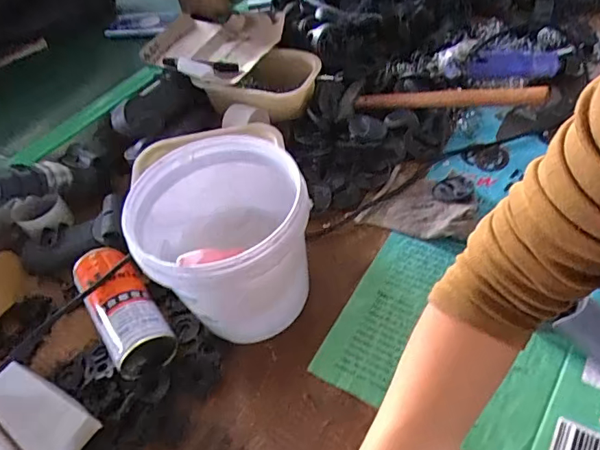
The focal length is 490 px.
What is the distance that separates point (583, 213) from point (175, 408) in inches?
17.68

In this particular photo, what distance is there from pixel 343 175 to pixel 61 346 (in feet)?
1.388

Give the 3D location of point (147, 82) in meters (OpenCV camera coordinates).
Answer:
(-0.236, -0.222, 0.778)

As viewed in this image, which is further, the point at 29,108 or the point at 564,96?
the point at 29,108

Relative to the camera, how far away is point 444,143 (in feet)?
2.436

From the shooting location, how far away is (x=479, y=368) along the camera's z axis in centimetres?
32.8

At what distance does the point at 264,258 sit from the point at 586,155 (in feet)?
0.913

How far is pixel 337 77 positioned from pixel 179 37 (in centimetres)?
27.8

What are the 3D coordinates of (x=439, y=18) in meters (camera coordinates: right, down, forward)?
(0.289, -0.426, 0.983)

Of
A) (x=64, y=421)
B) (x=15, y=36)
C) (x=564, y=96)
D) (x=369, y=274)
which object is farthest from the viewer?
(x=15, y=36)

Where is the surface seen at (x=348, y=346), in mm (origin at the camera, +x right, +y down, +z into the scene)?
(56, 139, 552)

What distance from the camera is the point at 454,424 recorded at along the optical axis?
1.084 feet

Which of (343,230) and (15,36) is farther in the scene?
(15,36)

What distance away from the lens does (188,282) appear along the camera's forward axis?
0.445 m

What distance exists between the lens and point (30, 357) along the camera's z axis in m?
0.597

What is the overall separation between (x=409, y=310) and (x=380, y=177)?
0.219 m

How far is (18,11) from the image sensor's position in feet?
2.826

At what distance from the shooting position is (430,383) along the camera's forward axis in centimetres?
32.0

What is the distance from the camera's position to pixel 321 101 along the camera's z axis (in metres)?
0.821

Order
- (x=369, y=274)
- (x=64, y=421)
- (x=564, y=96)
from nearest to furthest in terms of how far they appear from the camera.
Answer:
(x=64, y=421)
(x=369, y=274)
(x=564, y=96)

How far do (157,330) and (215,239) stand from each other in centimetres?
13.0

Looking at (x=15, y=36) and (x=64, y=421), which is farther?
(x=15, y=36)

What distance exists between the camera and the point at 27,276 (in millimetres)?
657
